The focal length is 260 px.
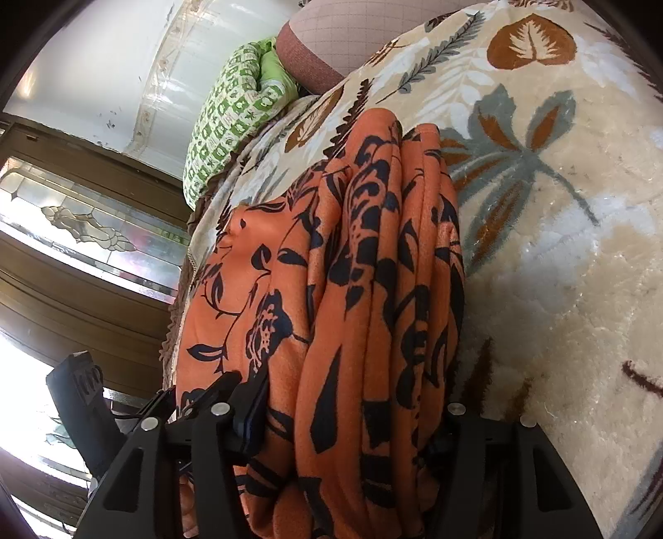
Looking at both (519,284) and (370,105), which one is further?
(370,105)

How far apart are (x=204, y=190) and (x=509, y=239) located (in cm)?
71.9

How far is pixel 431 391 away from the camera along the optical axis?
75 mm

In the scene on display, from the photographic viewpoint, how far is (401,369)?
0.071 m

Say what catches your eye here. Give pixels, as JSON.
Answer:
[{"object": "wood-framed stained-glass door", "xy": [83, 232]}]

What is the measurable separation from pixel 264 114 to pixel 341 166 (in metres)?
0.447

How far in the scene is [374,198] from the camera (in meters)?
0.092

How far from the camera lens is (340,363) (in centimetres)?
6.9

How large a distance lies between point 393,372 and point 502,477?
5.5 centimetres

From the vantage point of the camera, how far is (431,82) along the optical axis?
179 millimetres

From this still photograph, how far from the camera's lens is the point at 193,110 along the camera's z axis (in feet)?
2.340

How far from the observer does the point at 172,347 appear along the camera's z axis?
22.58 inches

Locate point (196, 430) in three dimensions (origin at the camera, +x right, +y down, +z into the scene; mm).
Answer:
(-44, 43, 63)

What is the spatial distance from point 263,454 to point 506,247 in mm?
130

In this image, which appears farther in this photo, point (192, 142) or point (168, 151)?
point (168, 151)

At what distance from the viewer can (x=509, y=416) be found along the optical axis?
75 millimetres

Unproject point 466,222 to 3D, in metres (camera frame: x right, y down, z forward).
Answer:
(0.069, -0.037, 0.119)

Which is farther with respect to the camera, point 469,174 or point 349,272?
point 469,174
